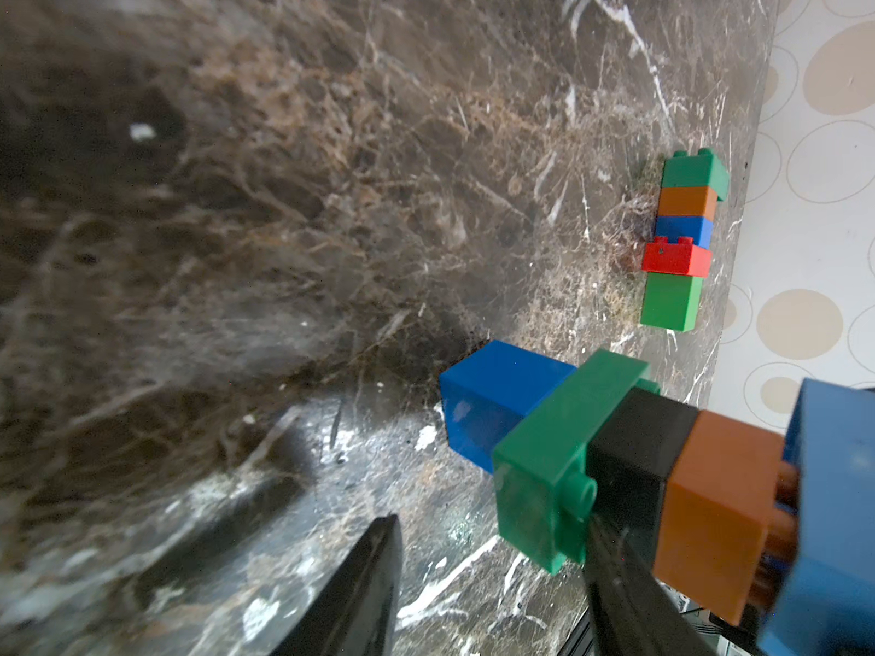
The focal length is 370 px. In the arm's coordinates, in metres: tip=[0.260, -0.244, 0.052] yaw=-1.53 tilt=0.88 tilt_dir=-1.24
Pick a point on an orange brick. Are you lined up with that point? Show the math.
Orange brick: at (718, 507)
Where the gripper would land if lowered vertically: (389, 467)
Offset right in the image ≈ 0.022 m
Offset up in the image ≈ 0.019 m, after correcting for the viewing angle (in raw pixels, the point is below the landing spot)
Image right, in the arm's axes = (cos(yaw), sin(yaw)) = (cos(-1.53), sin(-1.53)) = (0.041, -0.999)
Image up, in the arm's axes = (-sin(yaw), cos(yaw)) = (0.999, 0.041)
Move = offset right × image right + offset up × image up = 0.022 × (0.041, -0.999) + 0.019 × (0.999, 0.041) = (0.020, -0.021) m
Target = tip + move = (0.260, -0.244) + (0.020, -0.021) = (0.280, -0.265) m
Length of the move = √(0.020² + (-0.021)²) = 0.029 m
Lined up (within 0.02 m)? 0.029 ≥ 0.02, so no
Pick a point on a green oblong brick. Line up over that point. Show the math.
Green oblong brick: at (539, 456)
Where the gripper would land if lowered vertically: (389, 467)
Offset right in the image ≈ 0.011 m
Offset up in the image ≈ 0.020 m
Image right, in the arm's axes = (cos(yaw), sin(yaw)) = (cos(-1.53), sin(-1.53)) = (0.041, -0.999)
Image up, in the arm's axes = (-sin(yaw), cos(yaw)) = (0.999, 0.041)
Move = offset right × image right + offset up × image up = 0.011 × (0.041, -0.999) + 0.020 × (0.999, 0.041) = (0.020, -0.010) m
Target = tip + move = (0.260, -0.244) + (0.020, -0.010) = (0.280, -0.254) m
Length of the move = √(0.020² + (-0.010)²) = 0.022 m
Already lined up (within 0.02 m)? 0.022 ≥ 0.02, so no
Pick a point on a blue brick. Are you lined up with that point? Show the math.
Blue brick: at (495, 386)
Where the gripper would land if lowered vertically: (389, 467)
Offset right in the image ≈ 0.028 m
Offset up in the image ≈ 0.025 m
Image right, in the arm's axes = (cos(yaw), sin(yaw)) = (cos(-1.53), sin(-1.53)) = (0.041, -0.999)
Image up, in the arm's axes = (-sin(yaw), cos(yaw)) = (0.999, 0.041)
Move = offset right × image right + offset up × image up = 0.028 × (0.041, -0.999) + 0.025 × (0.999, 0.041) = (0.026, -0.027) m
Target = tip + move = (0.260, -0.244) + (0.026, -0.027) = (0.286, -0.271) m
Length of the move = √(0.026² + (-0.027)²) = 0.037 m
Lined up (within 0.02 m)? 0.037 ≥ 0.02, so no
